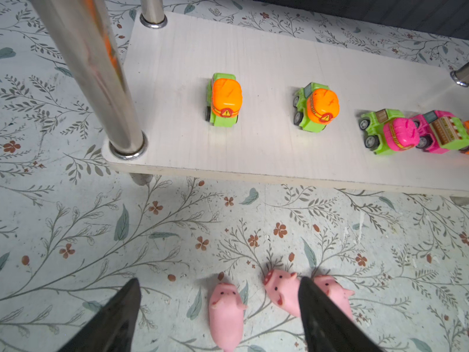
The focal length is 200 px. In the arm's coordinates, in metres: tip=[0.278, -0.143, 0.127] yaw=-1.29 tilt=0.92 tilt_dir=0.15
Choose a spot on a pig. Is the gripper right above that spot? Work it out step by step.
Pig: pixel (227, 308)
Going straight down, the gripper lands at: (197, 283)
Gap right in the image ~ 0.025 m
Gap up in the image ~ -0.018 m
Image right, in the arm's axes = (cos(yaw), sin(yaw)) = (cos(-1.29), sin(-1.29)) = (0.277, -0.961)
Image up, in the arm's axes = (-sin(yaw), cos(yaw)) = (0.961, 0.277)
Move = gap right * image right + gap up * image up = 0.025 * (0.277, -0.961) + (-0.018) * (0.961, 0.277) = (-0.010, -0.029) m
Goal = tip + move = (0.278, -0.143) + (-0.010, -0.029) = (0.268, -0.172) m
Distance to move = sqrt((-0.010)**2 + (-0.029)**2) = 0.031 m
Lined up (within 0.02 m)? 0.031 >= 0.02, so no
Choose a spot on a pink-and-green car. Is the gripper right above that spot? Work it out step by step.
Pink-and-green car: pixel (392, 131)
Going straight down, the gripper lands at: (197, 283)
Gap right in the image ~ 0.179 m
Gap up in the image ~ 0.125 m
Image right, in the arm's axes = (cos(yaw), sin(yaw)) = (cos(-1.29), sin(-1.29)) = (0.277, -0.961)
Image up, in the arm's axes = (-sin(yaw), cos(yaw)) = (0.961, 0.277)
Move = gap right * image right + gap up * image up = 0.179 * (0.277, -0.961) + 0.125 * (0.961, 0.277) = (0.170, -0.137) m
Goal = tip + move = (0.278, -0.143) + (0.170, -0.137) = (0.448, -0.280) m
Distance to move = sqrt(0.170**2 + (-0.137)**2) = 0.218 m
Lined up (within 0.02 m)? 0.218 >= 0.02, so no
